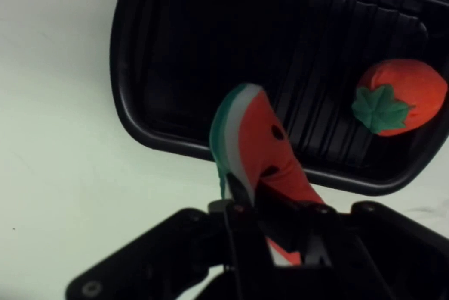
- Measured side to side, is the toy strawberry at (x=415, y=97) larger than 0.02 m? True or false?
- true
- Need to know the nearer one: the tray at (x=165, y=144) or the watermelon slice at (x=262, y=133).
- the watermelon slice
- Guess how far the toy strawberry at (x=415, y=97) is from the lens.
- around 0.205 m
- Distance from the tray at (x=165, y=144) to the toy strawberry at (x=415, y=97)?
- around 0.169 m
